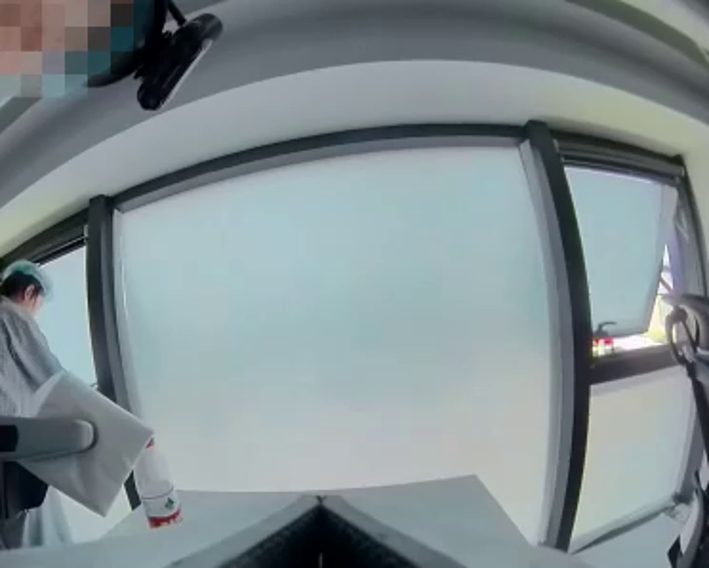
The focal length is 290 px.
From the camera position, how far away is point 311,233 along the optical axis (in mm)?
981

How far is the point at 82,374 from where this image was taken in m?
0.85

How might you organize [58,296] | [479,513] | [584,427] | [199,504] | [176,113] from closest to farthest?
[479,513] < [199,504] < [176,113] < [584,427] < [58,296]

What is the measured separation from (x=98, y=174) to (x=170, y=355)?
0.71 metres

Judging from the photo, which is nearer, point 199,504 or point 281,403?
point 199,504

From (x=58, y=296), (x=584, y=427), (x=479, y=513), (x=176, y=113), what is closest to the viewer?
(x=479, y=513)

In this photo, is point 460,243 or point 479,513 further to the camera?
point 460,243

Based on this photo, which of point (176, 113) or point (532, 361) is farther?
point (532, 361)

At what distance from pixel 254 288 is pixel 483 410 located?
892 millimetres

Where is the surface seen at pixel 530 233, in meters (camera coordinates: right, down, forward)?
(0.641, -0.204, 1.004)

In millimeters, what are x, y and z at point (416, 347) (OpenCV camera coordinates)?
(206, 204, 922)

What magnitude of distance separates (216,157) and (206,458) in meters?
1.10

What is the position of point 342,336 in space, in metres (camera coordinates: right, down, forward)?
(-0.039, 0.169, 0.922)

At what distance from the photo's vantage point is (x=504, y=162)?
1051 millimetres

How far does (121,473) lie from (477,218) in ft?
3.68

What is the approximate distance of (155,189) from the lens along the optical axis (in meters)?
0.94

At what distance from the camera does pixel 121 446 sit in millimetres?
162

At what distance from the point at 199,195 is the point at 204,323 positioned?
487 millimetres

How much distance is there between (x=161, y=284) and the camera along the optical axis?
94.4 cm

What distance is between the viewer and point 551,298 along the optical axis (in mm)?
948

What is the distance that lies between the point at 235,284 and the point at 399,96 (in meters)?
0.79

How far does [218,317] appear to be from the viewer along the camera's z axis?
926 millimetres

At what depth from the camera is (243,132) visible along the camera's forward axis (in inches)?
33.95
